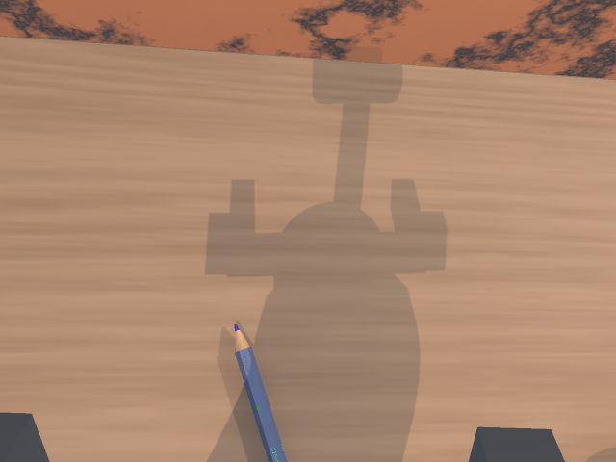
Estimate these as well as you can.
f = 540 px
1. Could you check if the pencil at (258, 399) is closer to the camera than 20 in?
yep
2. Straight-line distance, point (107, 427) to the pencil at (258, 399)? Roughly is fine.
My estimate is 3 in.
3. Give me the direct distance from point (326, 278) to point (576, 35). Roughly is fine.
Just about 28 in.
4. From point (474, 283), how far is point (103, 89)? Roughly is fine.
Around 11 in.
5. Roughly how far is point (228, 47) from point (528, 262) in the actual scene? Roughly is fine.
26 in or so.
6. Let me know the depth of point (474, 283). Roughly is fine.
About 14 in.
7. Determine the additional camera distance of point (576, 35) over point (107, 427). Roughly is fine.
20 in behind.
